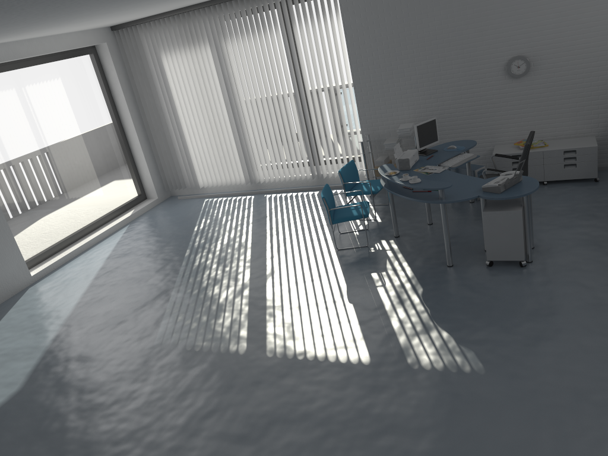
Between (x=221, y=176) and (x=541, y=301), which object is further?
(x=221, y=176)

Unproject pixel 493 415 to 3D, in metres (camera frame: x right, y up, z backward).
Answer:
(1.27, -1.26, -3.53)

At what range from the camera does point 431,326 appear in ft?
15.1

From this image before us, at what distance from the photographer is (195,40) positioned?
8630 mm

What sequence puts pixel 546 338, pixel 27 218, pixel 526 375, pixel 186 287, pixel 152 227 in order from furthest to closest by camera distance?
pixel 152 227 → pixel 27 218 → pixel 186 287 → pixel 546 338 → pixel 526 375

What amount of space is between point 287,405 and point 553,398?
1.89 m

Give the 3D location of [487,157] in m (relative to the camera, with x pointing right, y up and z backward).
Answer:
(2.63, 1.01, -7.54)

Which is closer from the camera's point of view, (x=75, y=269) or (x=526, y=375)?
(x=526, y=375)

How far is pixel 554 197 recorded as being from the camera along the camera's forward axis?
653cm

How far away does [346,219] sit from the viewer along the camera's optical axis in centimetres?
628

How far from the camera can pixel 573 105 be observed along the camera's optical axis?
684cm

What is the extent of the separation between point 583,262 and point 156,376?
414 centimetres

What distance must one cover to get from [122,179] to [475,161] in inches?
243

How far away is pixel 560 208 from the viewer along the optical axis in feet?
20.4

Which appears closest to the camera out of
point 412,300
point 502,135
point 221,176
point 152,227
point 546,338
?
point 546,338

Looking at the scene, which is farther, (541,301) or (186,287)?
(186,287)

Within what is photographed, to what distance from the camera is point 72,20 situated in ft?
20.4

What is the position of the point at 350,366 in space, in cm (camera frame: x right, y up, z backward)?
(38, -114, -433)

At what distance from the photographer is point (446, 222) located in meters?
5.30

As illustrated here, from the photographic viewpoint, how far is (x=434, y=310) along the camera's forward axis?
482 centimetres

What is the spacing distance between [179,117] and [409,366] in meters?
6.70

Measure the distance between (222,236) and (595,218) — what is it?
4815 mm

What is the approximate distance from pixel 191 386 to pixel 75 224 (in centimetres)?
519
